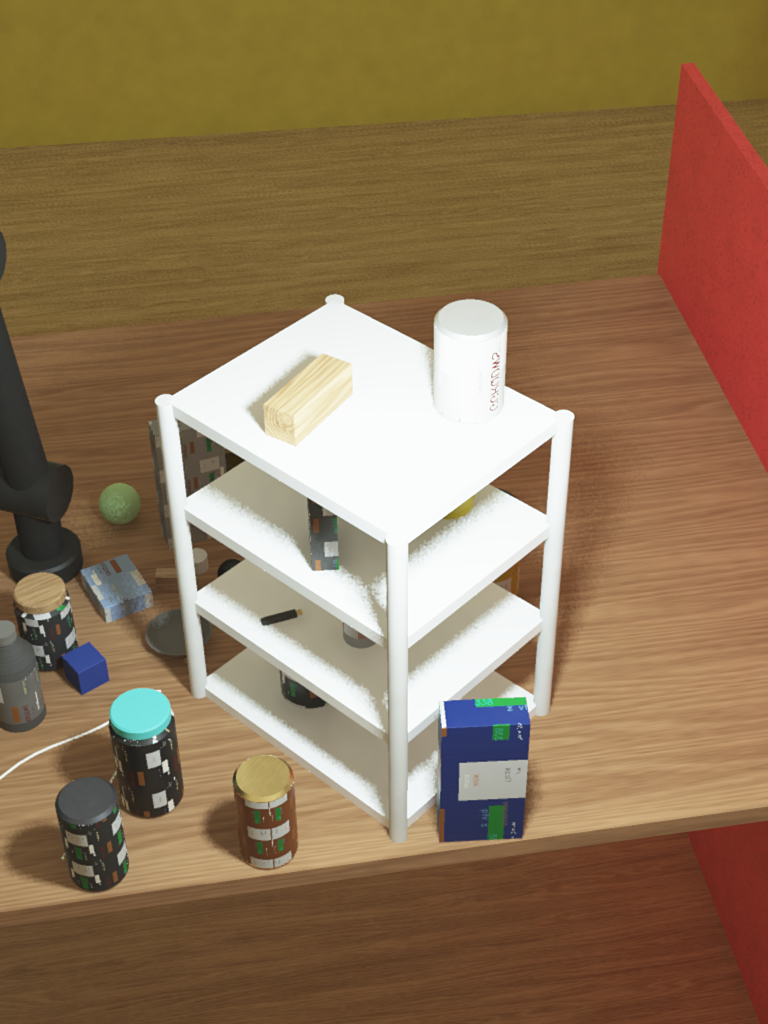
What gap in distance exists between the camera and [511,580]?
2.103 meters

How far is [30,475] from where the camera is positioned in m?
2.060

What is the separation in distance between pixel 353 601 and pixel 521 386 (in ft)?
2.892

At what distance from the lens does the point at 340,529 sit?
179.3cm

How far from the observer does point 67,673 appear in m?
2.032

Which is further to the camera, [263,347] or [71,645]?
[71,645]

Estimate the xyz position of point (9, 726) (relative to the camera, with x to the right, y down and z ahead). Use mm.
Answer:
(-450, 258, 1971)

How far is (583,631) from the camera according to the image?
2.100 metres

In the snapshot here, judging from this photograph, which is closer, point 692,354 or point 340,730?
point 340,730

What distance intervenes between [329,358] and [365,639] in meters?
0.332

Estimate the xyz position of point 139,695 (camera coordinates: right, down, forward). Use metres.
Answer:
(-0.272, 0.204, 1.822)

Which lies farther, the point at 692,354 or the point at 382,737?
the point at 692,354

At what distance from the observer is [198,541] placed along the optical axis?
2238 millimetres

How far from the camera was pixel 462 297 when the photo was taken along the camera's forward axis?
8.838ft

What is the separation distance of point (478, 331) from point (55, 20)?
3467 millimetres

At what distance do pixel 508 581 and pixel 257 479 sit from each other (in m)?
0.406

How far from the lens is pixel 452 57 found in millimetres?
4924
